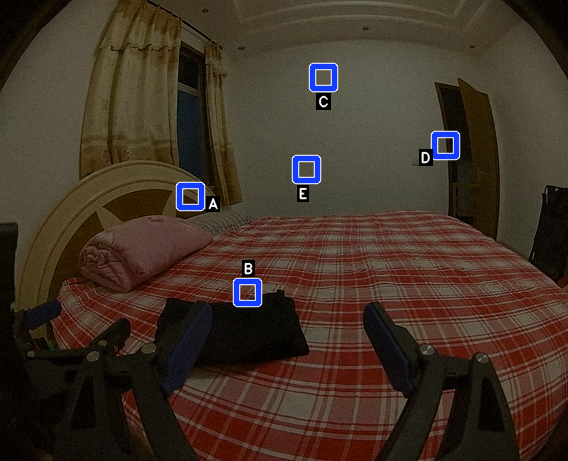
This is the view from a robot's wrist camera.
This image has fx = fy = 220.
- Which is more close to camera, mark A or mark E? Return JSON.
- {"estimate": "mark A"}
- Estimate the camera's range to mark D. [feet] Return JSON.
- {"estimate_ft": 6.0}
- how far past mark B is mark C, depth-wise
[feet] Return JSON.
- {"estimate_ft": 4.5}
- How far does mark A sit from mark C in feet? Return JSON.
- {"estimate_ft": 6.6}
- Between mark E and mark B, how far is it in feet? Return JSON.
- {"estimate_ft": 6.5}
